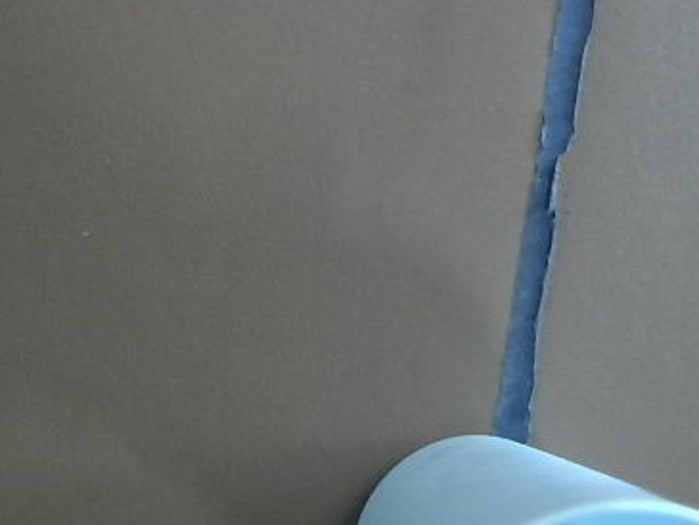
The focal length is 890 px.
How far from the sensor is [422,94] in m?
0.213

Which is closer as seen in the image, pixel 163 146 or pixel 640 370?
pixel 163 146

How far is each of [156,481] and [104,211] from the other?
64mm

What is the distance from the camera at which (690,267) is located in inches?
8.90

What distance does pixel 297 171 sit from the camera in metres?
0.210

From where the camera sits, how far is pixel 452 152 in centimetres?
21.5

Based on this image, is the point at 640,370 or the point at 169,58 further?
the point at 640,370

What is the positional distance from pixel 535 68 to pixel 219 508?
13.0cm

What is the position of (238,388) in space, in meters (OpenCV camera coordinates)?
(-0.026, 0.029, 0.211)

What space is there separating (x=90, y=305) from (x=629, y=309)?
0.428 ft

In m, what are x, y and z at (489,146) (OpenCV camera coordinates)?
(0.034, -0.028, 0.216)

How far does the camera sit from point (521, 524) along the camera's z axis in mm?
172

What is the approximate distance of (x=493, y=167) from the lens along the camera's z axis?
21.7 cm

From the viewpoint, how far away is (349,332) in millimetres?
214

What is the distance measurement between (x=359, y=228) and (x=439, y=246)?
0.066 ft

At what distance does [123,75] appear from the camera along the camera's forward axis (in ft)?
0.664

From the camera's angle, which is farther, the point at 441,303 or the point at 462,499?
the point at 441,303

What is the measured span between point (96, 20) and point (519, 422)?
0.139m

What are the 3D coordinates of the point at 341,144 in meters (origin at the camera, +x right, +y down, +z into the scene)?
(-0.002, -0.028, 0.211)

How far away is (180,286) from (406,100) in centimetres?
6.9

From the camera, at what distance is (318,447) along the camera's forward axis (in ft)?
0.706
